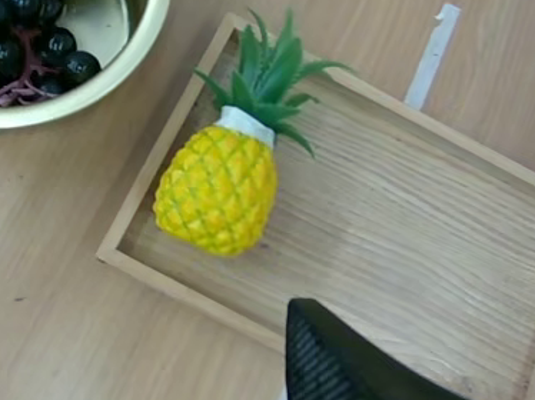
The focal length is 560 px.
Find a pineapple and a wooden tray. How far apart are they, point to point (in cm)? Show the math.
Pineapple: pixel (216, 186), depth ≈ 26.3 cm
Wooden tray: pixel (455, 256), depth ≈ 32.8 cm
Difference across the image ≈ 15.1 cm
Depth difference = 32.8 − 26.3 = 6.5 cm
Total distance = √(difference across the image² + depth difference²) = √(15.1² + 6.5²) = 16.4 cm
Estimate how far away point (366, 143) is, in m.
0.336
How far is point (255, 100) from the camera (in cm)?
28.3
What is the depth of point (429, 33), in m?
0.364
